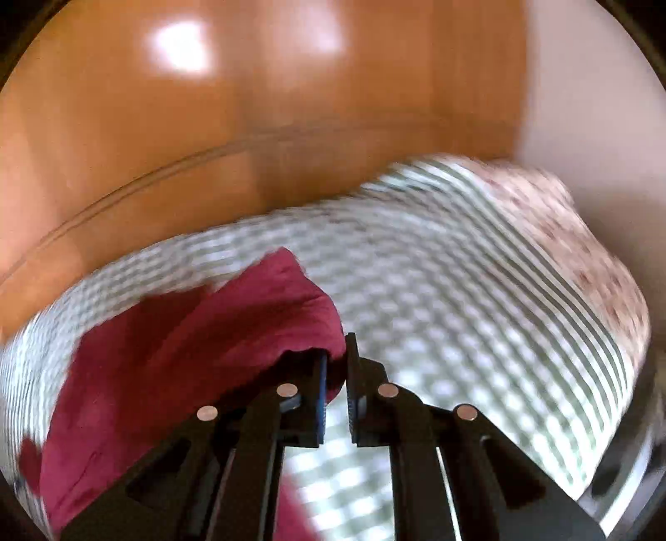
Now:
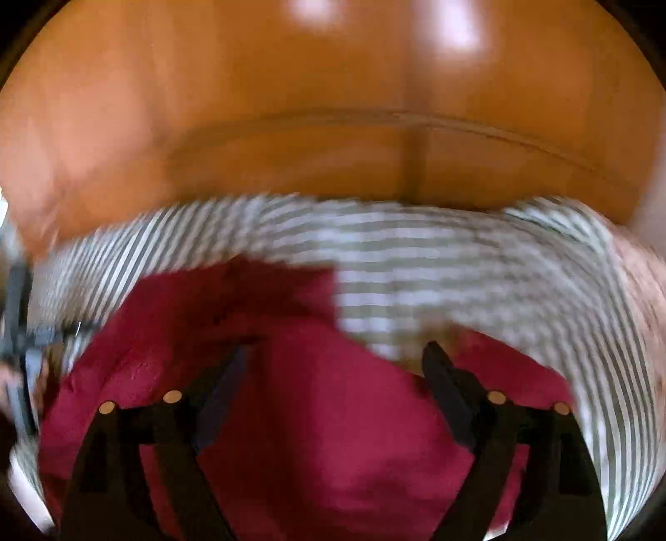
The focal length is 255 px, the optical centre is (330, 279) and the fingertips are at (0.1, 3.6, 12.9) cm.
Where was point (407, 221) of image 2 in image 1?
[269, 226]
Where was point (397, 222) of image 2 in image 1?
[261, 229]
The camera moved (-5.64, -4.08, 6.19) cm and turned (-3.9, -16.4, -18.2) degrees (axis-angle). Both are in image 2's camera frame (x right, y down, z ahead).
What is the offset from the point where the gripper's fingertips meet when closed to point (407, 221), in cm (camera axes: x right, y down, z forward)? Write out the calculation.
In image 1: (269, 226)
Lens distortion: too large to triangulate
Depth by eye ≈ 33.0 cm
Right of the camera ≈ 10.4 cm
Down from the camera ≈ -7.8 cm
Offset = (right, down, depth) - fingertips = (10.4, -7.8, 33.0) - (0.1, 3.6, 12.9) = (10.3, -11.4, 20.1) cm
Between the fingers? no
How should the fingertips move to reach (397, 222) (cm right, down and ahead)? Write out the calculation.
In image 1: (261, 229)
Lens distortion: too large to triangulate
Depth by eye ≈ 33.0 cm
Right of the camera ≈ 9.0 cm
Down from the camera ≈ -7.6 cm
Offset = (right, down, depth) - fingertips = (9.0, -7.6, 33.0) - (0.1, 3.6, 12.9) = (8.9, -11.2, 20.1) cm
Between the fingers? no
